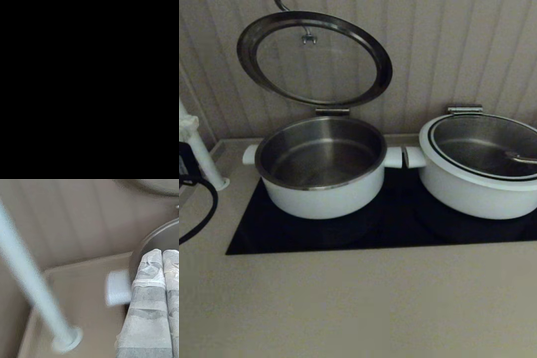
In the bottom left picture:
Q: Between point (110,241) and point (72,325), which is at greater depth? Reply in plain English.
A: Between point (110,241) and point (72,325), the greater distance from the camera belongs to point (110,241).
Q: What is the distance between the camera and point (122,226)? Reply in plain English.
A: The range from the camera to point (122,226) is 59.4 cm.
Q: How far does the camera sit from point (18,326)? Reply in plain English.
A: Looking through the camera, point (18,326) is about 55.4 cm away.
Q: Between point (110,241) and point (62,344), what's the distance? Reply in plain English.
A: A string stretched from point (110,241) to point (62,344) would measure 26.5 cm.
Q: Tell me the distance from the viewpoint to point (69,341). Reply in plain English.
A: From the lens, point (69,341) is about 48.0 cm away.
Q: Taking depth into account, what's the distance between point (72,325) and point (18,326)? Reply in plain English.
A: The actual distance between point (72,325) and point (18,326) is close to 11.4 cm.
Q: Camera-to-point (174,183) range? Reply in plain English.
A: Along the camera's viewing axis, point (174,183) is 52.3 cm out.
